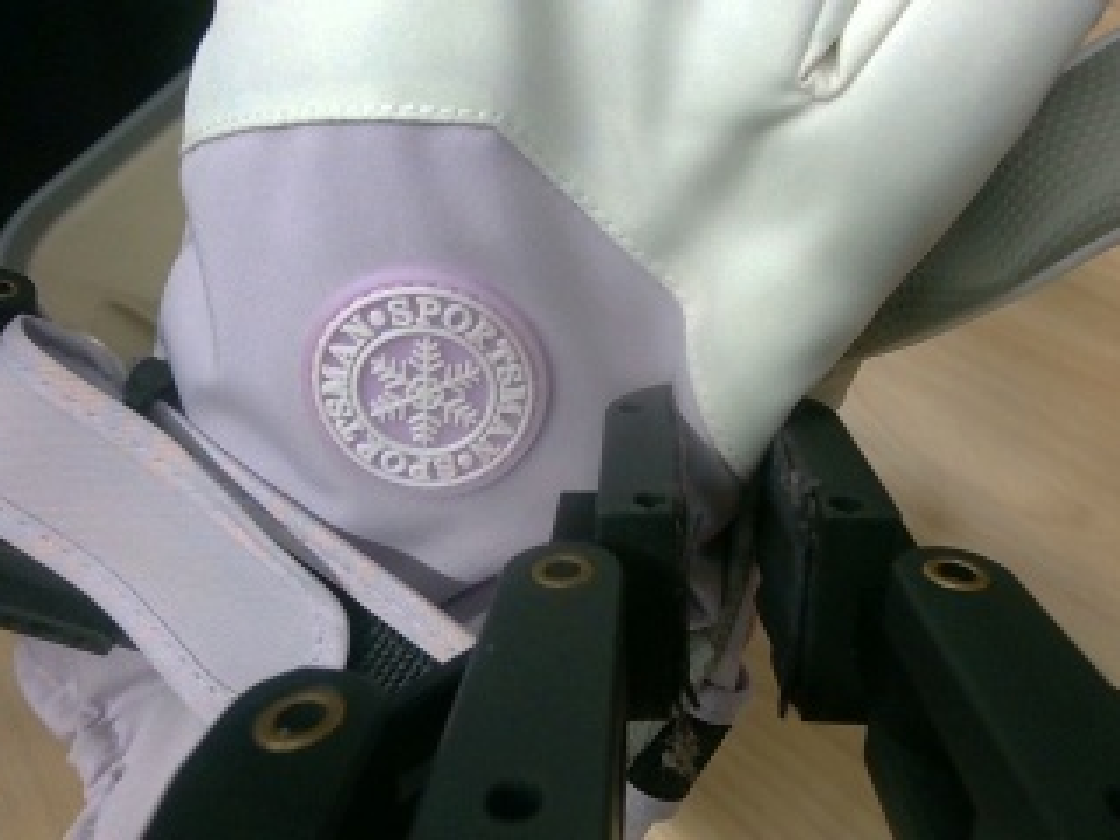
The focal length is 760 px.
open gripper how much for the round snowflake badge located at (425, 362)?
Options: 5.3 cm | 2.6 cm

2.6 cm

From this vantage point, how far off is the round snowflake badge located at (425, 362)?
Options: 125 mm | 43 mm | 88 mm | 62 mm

88 mm

